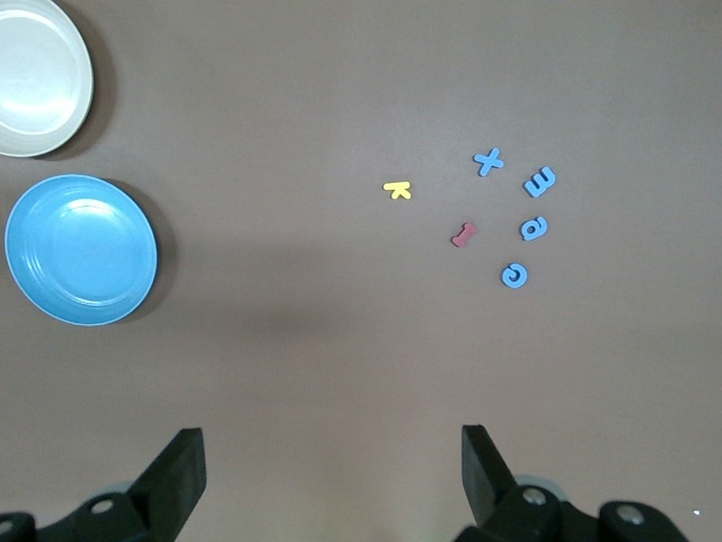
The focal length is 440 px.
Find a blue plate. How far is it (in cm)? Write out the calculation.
Pixel: (81, 253)
Edges: (25, 193), (137, 305)
Apparent size = √((137 − 25)² + (305 − 193)²) = 158 px
Actual size ≈ 19.9 cm
Depth = focal length × actual size ÷ apparent size = 440 × 19.9 ÷ 158 = 55.4 cm
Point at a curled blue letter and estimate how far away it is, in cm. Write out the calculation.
Pixel: (533, 228)
Edges: (521, 234), (545, 222)
Apparent size = √((545 − 521)² + (234 − 222)²) = 27 px
Actual size ≈ 3.5 cm
Depth = focal length × actual size ÷ apparent size = 440 × 3.5 ÷ 27 = 57.0 cm
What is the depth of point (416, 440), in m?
0.630
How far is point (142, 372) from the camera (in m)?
0.621
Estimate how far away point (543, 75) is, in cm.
54.1
